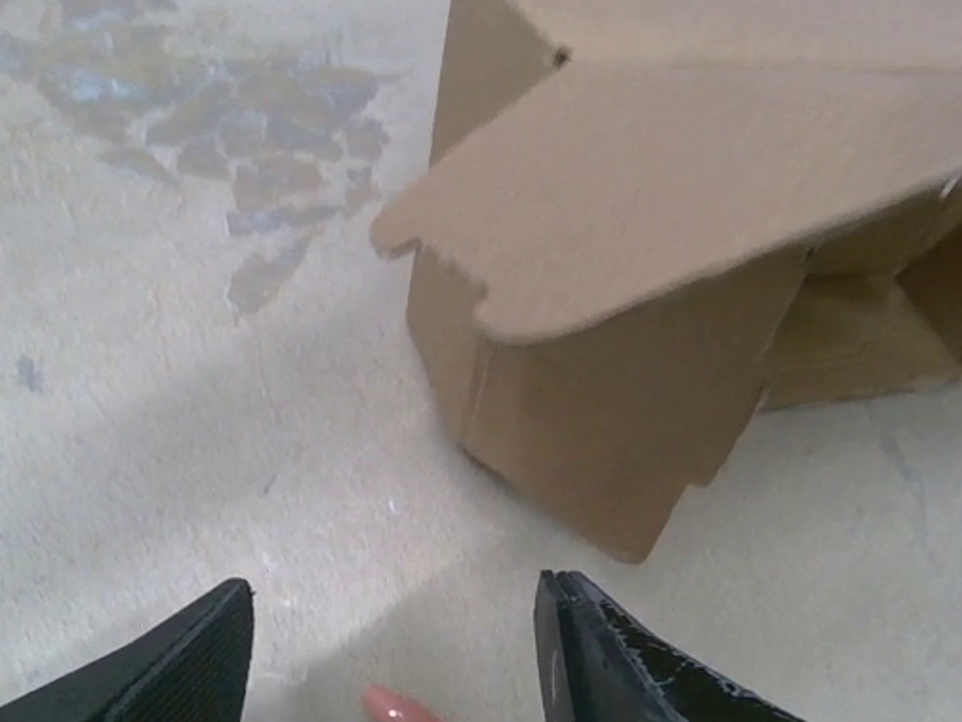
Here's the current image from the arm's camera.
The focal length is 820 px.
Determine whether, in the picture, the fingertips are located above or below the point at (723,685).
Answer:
above
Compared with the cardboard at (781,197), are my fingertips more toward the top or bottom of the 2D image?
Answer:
bottom
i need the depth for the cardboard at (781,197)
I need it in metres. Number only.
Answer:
0.072
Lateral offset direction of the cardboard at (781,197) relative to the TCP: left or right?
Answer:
right
